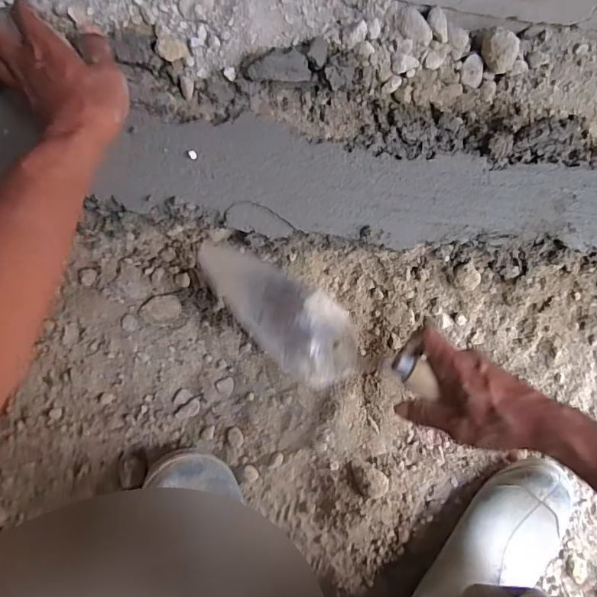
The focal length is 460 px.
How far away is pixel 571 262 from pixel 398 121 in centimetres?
25.1

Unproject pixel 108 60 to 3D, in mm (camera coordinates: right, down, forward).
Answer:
(-150, -198, 404)

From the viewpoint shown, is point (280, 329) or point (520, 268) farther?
point (520, 268)

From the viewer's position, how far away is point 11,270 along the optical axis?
0.304m

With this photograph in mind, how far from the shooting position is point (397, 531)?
20.72 inches

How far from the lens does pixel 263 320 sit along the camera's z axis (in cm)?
40.3

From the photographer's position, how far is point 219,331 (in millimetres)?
533

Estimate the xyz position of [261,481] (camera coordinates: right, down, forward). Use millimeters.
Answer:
(-32, 198, 537)

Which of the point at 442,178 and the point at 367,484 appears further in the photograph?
the point at 367,484

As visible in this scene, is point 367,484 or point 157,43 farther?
point 367,484

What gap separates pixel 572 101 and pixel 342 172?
0.266 metres

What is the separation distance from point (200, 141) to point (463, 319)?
0.344 metres

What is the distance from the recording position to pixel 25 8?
1.288 feet

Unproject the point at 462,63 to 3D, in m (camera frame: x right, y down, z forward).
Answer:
(0.181, -0.259, 0.465)

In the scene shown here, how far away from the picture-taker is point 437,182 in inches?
18.24

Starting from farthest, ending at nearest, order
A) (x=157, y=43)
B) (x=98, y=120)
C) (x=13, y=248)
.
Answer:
(x=157, y=43) → (x=98, y=120) → (x=13, y=248)

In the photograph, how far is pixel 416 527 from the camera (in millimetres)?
527

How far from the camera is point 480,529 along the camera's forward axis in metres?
0.480

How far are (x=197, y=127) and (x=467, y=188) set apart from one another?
284 mm

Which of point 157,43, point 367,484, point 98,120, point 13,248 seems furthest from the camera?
point 367,484

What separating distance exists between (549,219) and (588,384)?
0.204 m

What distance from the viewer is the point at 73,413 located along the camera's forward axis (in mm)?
553

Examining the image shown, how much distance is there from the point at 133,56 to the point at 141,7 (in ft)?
0.149
